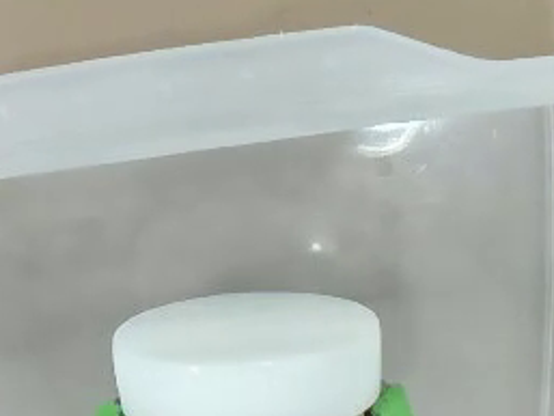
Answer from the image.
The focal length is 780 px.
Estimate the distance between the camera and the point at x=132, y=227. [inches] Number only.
6.7
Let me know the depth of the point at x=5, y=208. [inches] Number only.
6.6
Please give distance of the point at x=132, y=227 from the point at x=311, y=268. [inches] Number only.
1.6
